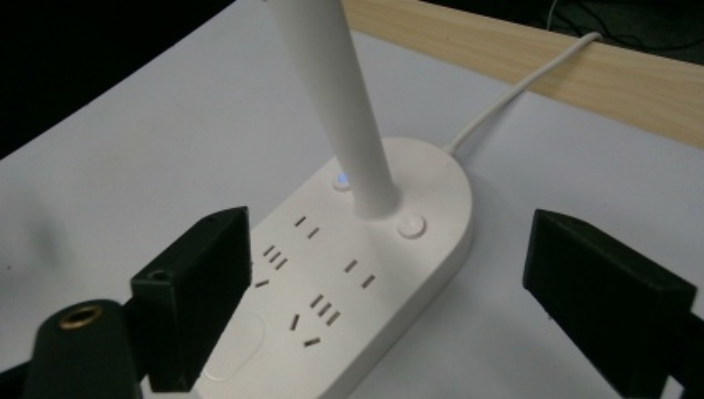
the surface at [362, 37] camera range - 34.8 cm
3D dist the surface at [568, 271] to the surface at [362, 37] - 32.0 cm
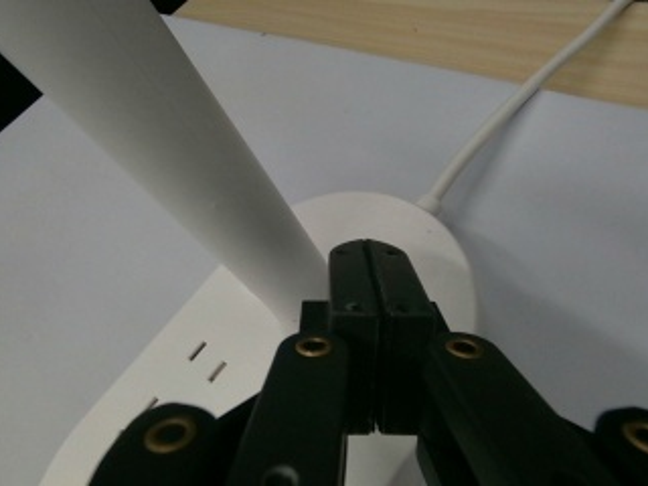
the surface at [90, 393] camera range - 20.0 cm
3D dist the surface at [146, 27] to the surface at [638, 118] - 18.8 cm
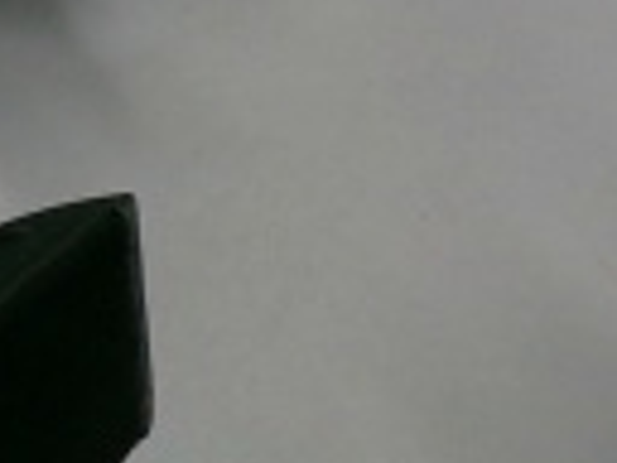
the surface at [402, 407] camera range - 22.6 cm
3D dist the surface at [21, 320] to the surface at [465, 113] - 19.3 cm
